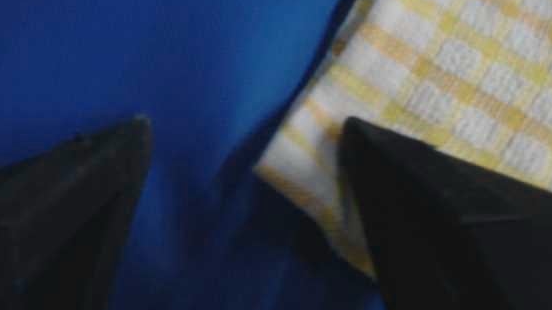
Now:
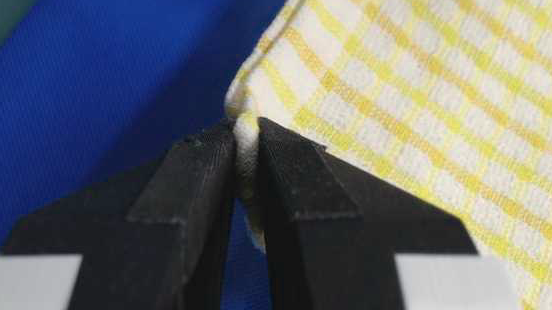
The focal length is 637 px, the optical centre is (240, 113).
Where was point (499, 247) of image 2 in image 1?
[551, 162]
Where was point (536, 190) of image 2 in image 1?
out of view
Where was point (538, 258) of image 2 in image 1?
out of view
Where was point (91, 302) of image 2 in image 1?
on the gripper
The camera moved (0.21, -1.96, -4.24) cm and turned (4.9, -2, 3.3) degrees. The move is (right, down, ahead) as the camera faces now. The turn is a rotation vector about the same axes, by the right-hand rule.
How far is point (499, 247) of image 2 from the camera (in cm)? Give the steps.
In image 1: (551, 162)
Lens distortion: small
Without the rotation = (551, 162) rotated by (-4.9, 2, -3.3) degrees = (586, 199)
Shift in x = 586 - 499 = 87 px
Pixels from centre = 586 - 240 = 346 px
Depth = (focal length * move right - pixels from centre * move ahead) / shift = (637 * 0.21 - 346 * (-4.24)) / 87 = (133.77 - (-1467.04)) / 87 = 1600.81 / 87 = 18.4 cm
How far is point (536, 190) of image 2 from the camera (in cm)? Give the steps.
In image 1: out of view, so can't triangulate
Estimated depth ~ 19.6 cm
